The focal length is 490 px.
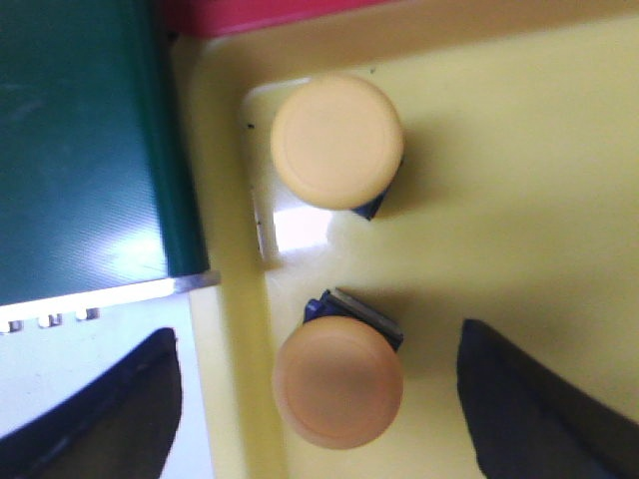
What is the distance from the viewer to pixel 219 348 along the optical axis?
0.20 metres

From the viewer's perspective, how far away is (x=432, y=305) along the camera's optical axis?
0.708 ft

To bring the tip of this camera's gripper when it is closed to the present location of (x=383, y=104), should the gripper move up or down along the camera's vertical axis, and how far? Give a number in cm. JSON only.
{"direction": "up", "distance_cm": 6.8}

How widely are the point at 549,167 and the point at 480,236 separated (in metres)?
0.04

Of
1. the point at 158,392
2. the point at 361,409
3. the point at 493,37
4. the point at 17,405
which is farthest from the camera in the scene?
the point at 17,405

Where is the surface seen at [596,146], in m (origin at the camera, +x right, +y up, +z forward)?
(0.118, 0.034, 0.208)

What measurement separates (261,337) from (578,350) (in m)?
0.14

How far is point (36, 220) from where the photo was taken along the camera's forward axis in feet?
0.54

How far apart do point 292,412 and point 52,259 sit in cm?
9.2

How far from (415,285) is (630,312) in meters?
0.09

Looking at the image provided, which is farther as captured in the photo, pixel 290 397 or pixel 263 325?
pixel 263 325

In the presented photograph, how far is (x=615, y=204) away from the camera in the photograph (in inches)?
8.16

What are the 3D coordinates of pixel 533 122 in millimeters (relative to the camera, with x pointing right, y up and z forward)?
(93, 45, 211)

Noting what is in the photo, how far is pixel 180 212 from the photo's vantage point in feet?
0.52

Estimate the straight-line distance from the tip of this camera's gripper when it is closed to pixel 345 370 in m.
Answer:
0.03

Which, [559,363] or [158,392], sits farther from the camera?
[559,363]

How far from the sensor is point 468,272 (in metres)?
0.21

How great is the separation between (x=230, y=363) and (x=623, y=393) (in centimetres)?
16.3

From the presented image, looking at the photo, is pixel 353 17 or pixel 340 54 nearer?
pixel 353 17

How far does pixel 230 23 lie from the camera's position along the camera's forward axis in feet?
0.63

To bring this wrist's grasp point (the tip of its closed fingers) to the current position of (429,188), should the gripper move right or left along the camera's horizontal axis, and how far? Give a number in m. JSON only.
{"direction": "right", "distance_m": 0.047}

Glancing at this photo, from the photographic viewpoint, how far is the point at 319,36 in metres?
0.20

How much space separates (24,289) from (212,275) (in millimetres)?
61

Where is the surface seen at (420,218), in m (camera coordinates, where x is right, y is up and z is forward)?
(0.046, 0.004, 0.216)

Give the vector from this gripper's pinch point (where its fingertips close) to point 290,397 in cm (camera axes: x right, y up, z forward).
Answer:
(-1.1, -1.9, 3.1)

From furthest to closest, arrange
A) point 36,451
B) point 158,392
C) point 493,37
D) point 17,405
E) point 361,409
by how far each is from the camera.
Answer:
point 17,405, point 493,37, point 361,409, point 158,392, point 36,451

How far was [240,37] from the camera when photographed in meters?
0.19
